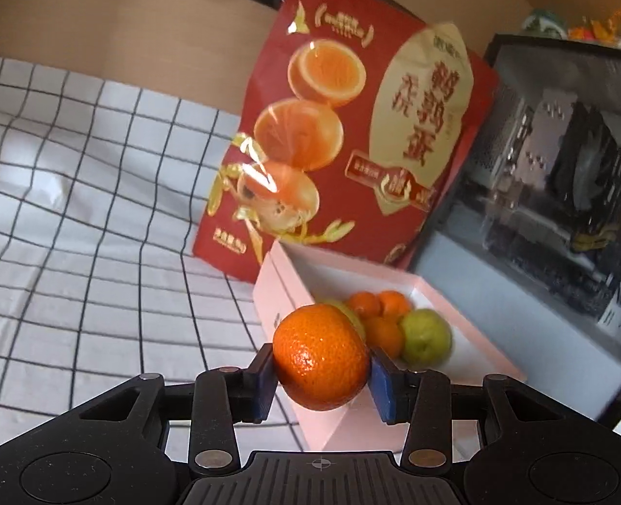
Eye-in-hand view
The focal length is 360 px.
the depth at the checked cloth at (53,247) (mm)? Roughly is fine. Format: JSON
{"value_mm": 290}
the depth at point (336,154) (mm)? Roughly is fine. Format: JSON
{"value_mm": 357}
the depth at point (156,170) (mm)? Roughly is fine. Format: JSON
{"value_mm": 393}
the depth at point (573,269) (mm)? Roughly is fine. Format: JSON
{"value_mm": 353}
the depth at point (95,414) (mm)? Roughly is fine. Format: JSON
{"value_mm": 69}
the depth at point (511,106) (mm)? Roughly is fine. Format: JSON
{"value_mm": 398}
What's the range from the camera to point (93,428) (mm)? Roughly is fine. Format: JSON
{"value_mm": 61}
